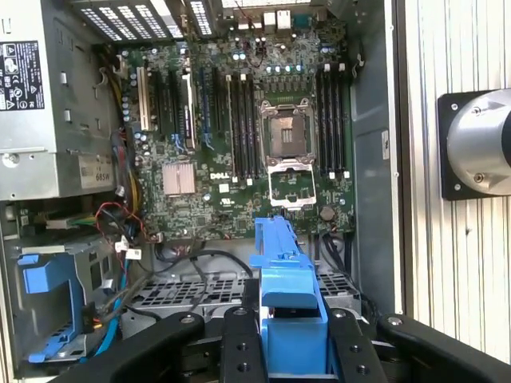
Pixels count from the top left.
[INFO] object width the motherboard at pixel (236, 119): 0.310 m
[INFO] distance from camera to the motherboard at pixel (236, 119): 0.449 m
